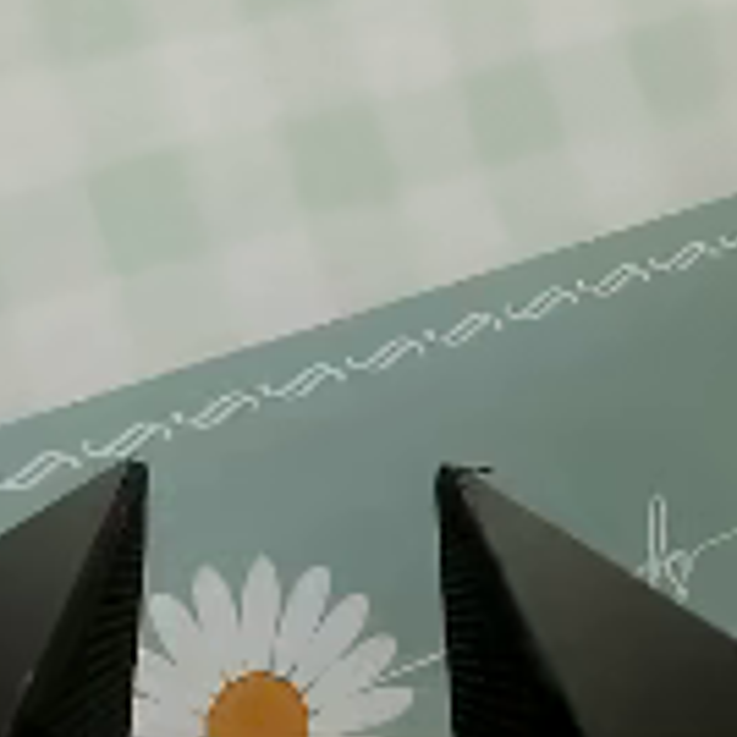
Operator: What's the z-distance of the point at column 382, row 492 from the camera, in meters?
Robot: approximately 0.498 m
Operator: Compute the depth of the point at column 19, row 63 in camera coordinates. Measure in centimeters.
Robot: approximately 45.7 cm
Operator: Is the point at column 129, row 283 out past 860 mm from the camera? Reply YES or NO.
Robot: NO
